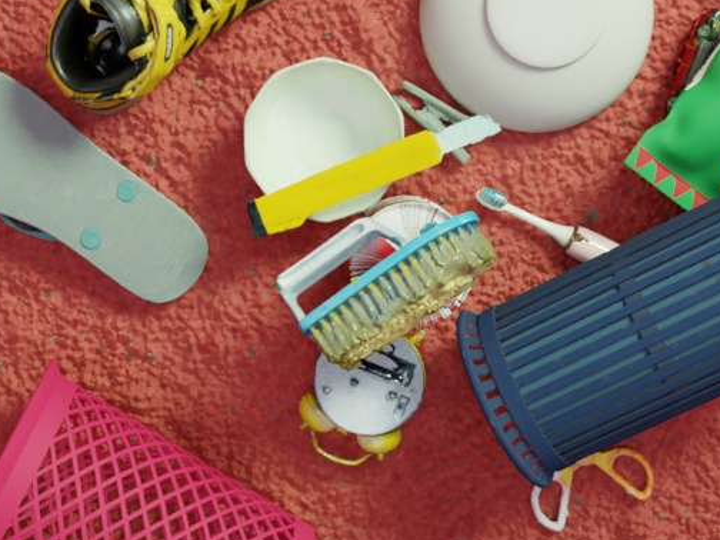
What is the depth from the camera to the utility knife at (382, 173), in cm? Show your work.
Opposite edges: (251, 223), (496, 122)
Real span parallel to the image plane ≈ 18.7 cm
Span in pixels = √((496 − 251)² + (223 − 122)²) = 265 px
Focal length ≈ 1310 px
Depth = focal length × real span / span in pixels = 1310 × 18.7 / 265 = 92.4 cm
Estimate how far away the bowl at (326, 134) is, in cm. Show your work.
Opposite edges: (323, 57), (323, 222)
Real span parallel to the image plane ≈ 12.1 cm
Span in pixels = 222 − 57 = 165 px
Depth = focal length × real span / span in pixels = 1310 × 12.1 / 165 = 96.1 cm
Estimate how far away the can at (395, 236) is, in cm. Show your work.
Opposite edges: (419, 196), (419, 326)
Real span parallel to the image plane ≈ 9.4 cm
Span in pixels = 326 − 196 = 130 px
Depth = focal length × real span / span in pixels = 1310 × 9.4 / 130 = 94.7 cm
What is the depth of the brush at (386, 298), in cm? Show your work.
Opposite edges: (301, 329), (477, 216)
Real span parallel to the image plane ≈ 13.7 cm
Span in pixels = √((477 − 301)² + (329 − 216)²) = 209 px
Depth = focal length × real span / span in pixels = 1310 × 13.7 / 209 = 85.9 cm
